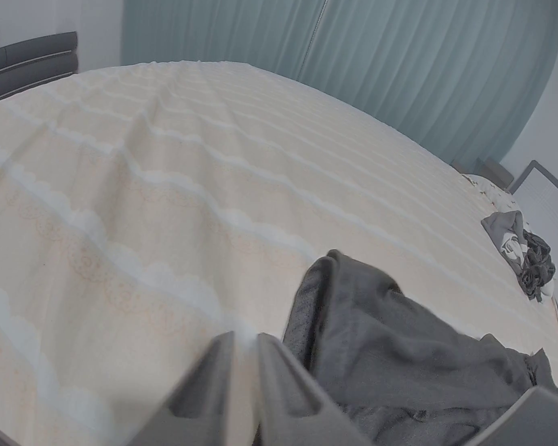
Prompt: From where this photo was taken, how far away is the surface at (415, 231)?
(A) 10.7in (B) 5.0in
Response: (A)

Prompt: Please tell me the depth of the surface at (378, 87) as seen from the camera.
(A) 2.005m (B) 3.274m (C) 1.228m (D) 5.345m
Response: (C)

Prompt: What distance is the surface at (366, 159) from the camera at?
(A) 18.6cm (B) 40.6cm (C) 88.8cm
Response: (B)

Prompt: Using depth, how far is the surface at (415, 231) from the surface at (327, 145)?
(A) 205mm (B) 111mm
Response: (A)

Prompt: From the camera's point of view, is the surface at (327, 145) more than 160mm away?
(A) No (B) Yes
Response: (B)

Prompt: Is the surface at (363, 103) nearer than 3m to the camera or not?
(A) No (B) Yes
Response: (B)

